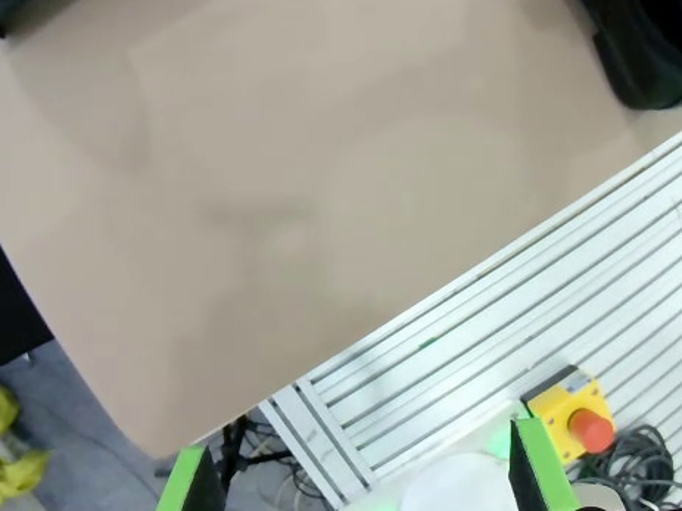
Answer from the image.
Prompt: Quick one: point [174, 198] nearer the lens than point [553, 308]? (yes/no)
Response: Yes.

Prompt: the camera and point [242, 34] less than 26cm apart? (yes/no)
Response: No.

Prompt: how far away is point [99, 159] from the camera in this shot
Tell me briefly.
Response: About 37.2cm from the camera.

Prompt: What distance is point [396, 117] from the camera at? Tell me briefly.
Response: 38.6cm.

Prompt: i need the depth for point [96, 315]
Tell me briefly.
Response: The camera is 38.1cm from point [96, 315].

Prompt: Judging from the image, how far is point [422, 3] from point [99, 159]? Tell me briefly.
Response: My estimate is 27.1cm.

